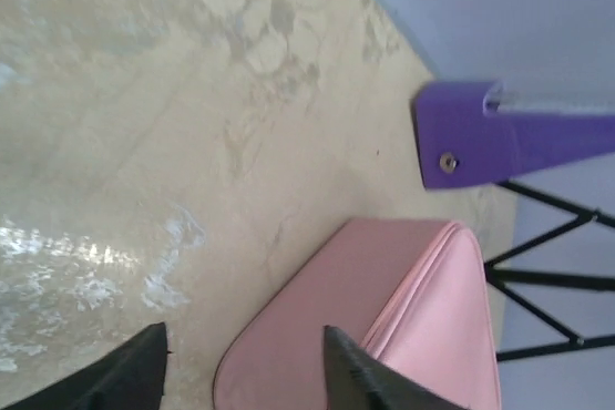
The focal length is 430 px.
The forward offset of the kit at (393, 314) from the gripper's fingertips along the gripper's axis is 6.0 centimetres.
Seen from the wrist camera, the kit at (393, 314) is offset from the fingertips by 8.0 centimetres right.
